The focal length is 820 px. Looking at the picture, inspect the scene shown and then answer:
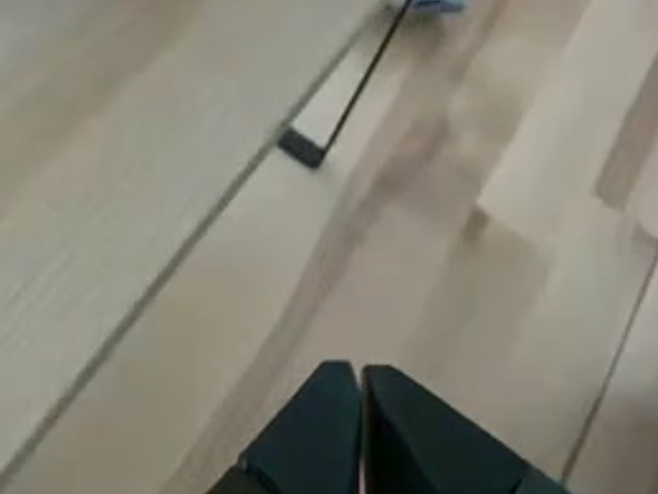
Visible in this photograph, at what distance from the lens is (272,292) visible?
32.7 cm

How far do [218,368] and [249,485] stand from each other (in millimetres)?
242

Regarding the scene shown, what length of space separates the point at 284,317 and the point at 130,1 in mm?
163

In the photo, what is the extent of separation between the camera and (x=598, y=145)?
0.408 meters

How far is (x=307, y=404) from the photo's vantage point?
0.299ft

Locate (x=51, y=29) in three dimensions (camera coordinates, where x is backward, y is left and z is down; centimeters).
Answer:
(-17.8, 6.1, -4.8)

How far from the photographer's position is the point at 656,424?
35.3cm

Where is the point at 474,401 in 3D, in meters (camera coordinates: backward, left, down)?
(-0.333, -0.058, 0.062)

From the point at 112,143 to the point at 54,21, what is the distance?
0.107 ft

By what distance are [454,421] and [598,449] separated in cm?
27.8

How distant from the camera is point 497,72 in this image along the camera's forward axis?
1.340 feet

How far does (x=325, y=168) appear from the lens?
358 millimetres

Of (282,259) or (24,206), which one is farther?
(282,259)

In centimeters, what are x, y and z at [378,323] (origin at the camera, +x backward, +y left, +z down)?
(-33.5, -1.9, 3.1)

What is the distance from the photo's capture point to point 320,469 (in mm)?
73

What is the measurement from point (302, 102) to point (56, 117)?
5.7 cm

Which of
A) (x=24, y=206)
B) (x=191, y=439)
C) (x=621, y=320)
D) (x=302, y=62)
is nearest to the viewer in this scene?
(x=24, y=206)

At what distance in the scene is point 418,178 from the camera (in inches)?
14.56

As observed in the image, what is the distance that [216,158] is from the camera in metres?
0.177

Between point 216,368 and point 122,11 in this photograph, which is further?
point 216,368

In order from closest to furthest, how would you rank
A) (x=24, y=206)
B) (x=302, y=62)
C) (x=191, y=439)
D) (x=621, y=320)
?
1. (x=24, y=206)
2. (x=302, y=62)
3. (x=191, y=439)
4. (x=621, y=320)

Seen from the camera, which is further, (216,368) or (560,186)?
(560,186)

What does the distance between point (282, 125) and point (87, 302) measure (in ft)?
0.203
